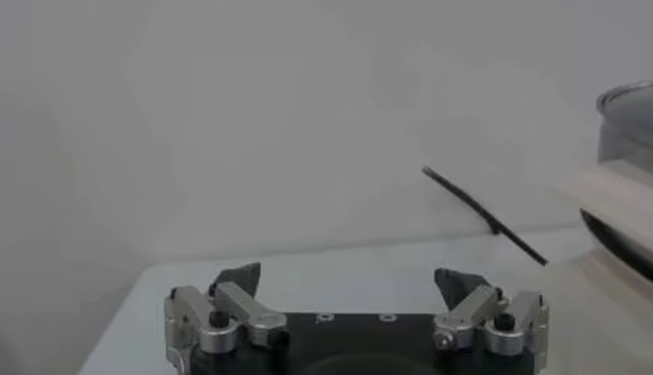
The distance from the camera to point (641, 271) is 23 cm.
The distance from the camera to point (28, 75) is 44 cm.
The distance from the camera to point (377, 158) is 51 cm.
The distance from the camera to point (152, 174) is 49 cm.
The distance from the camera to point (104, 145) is 47 cm.
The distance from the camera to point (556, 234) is 58 cm.
